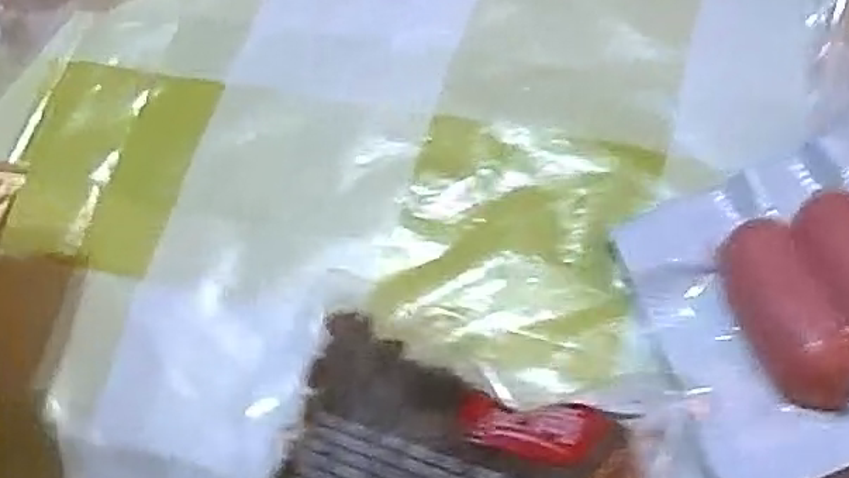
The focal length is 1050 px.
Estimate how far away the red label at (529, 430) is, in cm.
19.3
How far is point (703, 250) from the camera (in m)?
0.216
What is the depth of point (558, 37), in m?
0.245
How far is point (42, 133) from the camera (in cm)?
25.9
